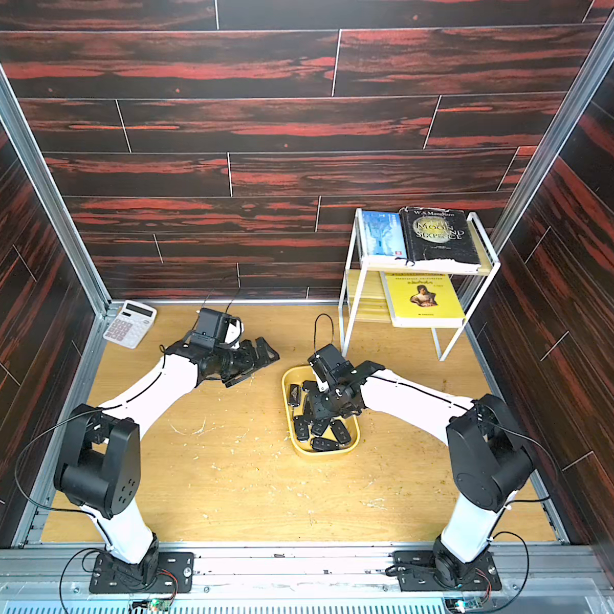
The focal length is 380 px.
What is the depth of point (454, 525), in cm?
61.7
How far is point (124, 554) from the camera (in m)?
0.616
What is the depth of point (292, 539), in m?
0.802
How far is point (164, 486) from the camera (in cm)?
86.4
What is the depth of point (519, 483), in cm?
49.7
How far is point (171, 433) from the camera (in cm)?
95.3
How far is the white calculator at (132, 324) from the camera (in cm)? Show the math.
True span ≈ 14.8 cm
Opposite edges: (119, 344), (145, 303)
Apparent span = √((145 - 119)² + (344 - 303)²) = 49 px
Distance = focal length · true span / apparent span = 380 · 14.8 / 49 = 114.8 cm
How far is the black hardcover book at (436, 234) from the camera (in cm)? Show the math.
True span ≈ 16.0 cm
Opposite edges: (402, 235), (471, 233)
Apparent span = √((471 - 402)² + (235 - 233)²) = 69 px
Distance = focal length · true span / apparent span = 380 · 16.0 / 69 = 88.1 cm
